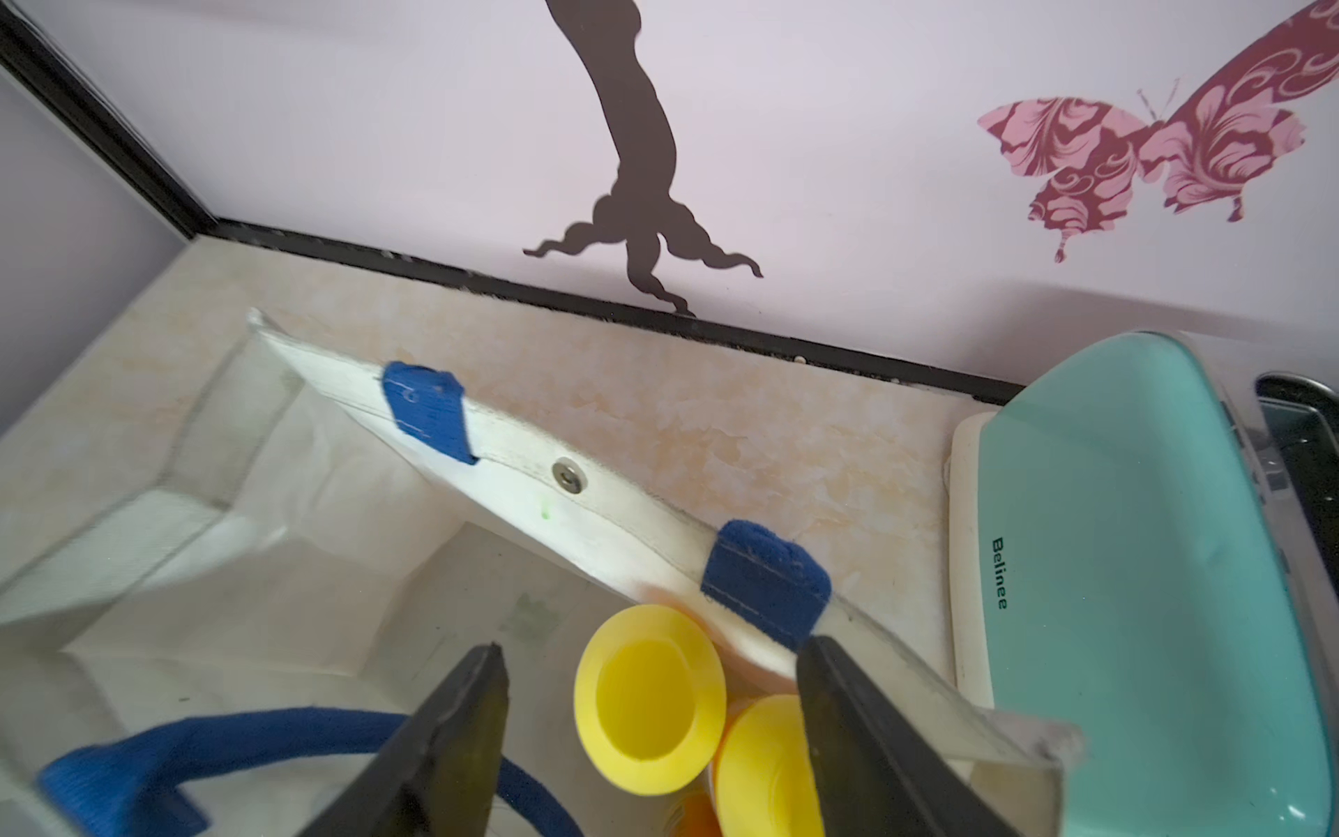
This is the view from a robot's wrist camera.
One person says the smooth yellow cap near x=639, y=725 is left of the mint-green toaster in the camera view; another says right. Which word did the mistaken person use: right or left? Right.
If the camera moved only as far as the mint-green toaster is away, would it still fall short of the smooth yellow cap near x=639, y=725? No.
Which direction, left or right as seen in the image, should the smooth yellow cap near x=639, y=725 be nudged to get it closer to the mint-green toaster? Right.
